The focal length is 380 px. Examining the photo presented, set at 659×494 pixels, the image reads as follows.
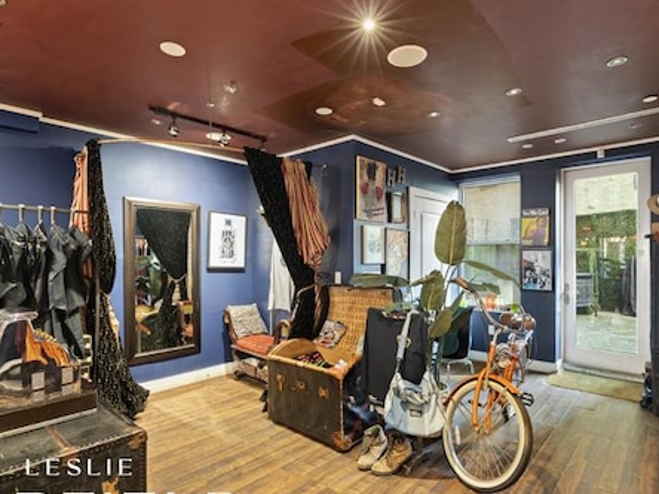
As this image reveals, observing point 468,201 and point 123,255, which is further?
point 468,201

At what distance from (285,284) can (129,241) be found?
167 centimetres

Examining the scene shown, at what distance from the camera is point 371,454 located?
2.48 meters

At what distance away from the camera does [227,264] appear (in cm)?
454

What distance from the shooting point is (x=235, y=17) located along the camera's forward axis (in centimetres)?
201

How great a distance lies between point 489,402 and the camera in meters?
2.26

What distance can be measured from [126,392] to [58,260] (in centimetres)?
130

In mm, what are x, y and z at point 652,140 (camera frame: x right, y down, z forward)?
(3417, -1121, 3934)

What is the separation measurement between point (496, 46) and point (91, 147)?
3021mm

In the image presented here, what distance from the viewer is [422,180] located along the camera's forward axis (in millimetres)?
4889

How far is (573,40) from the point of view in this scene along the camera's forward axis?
7.05 ft

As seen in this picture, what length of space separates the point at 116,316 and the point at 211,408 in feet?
4.35

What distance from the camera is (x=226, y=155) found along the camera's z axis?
448 cm

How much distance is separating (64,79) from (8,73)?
0.32 metres

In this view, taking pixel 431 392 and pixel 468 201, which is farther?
pixel 468 201

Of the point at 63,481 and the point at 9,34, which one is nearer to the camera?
the point at 63,481

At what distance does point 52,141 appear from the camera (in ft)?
11.4

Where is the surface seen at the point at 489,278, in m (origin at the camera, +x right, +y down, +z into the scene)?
(2.28, 0.45, 5.29)

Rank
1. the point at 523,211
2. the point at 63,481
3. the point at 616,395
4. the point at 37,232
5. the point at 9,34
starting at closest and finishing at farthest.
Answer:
the point at 63,481, the point at 9,34, the point at 37,232, the point at 616,395, the point at 523,211

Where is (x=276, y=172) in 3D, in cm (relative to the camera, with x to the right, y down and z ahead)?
(-46, -64, 337)

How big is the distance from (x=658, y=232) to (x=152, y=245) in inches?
187

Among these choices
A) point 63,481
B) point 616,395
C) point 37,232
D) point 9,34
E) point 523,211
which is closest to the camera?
point 63,481

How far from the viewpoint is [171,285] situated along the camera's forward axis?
4099 millimetres
